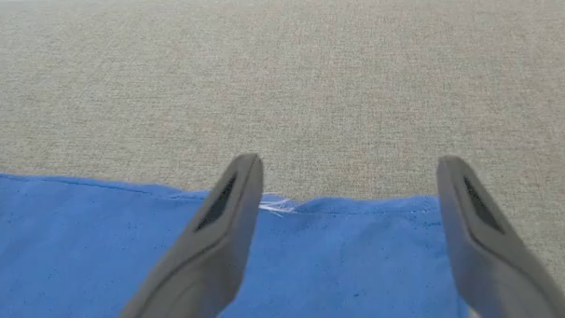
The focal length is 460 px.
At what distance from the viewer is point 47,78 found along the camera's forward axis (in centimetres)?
32.3

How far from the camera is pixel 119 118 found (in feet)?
0.94

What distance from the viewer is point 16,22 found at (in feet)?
1.30

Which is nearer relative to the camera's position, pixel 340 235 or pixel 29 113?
pixel 340 235

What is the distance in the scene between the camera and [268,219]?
0.743ft

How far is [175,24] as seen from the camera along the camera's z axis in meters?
0.36

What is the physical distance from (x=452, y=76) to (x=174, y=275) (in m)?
0.24

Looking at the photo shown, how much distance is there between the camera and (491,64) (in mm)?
280

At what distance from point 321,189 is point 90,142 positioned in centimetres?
13.5

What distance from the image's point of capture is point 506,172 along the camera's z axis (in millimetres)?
226

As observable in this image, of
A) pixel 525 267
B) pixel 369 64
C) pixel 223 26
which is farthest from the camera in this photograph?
pixel 223 26

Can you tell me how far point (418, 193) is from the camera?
225 mm

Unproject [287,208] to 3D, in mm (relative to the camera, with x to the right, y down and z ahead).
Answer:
(3, 24, 229)

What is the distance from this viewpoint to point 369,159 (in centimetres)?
24.1

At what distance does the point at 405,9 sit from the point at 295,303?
24.3cm

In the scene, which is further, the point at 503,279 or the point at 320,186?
the point at 320,186

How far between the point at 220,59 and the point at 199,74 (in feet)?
0.06

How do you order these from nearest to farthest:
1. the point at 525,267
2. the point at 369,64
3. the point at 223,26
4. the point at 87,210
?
the point at 525,267, the point at 87,210, the point at 369,64, the point at 223,26

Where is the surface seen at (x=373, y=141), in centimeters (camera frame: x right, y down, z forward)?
(4.9, -0.9, 24.9)

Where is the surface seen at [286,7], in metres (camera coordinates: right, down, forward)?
(0.003, -0.122, 0.365)

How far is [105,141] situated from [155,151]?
0.03 metres

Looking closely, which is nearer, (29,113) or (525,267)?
(525,267)

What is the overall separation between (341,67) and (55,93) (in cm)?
18.2
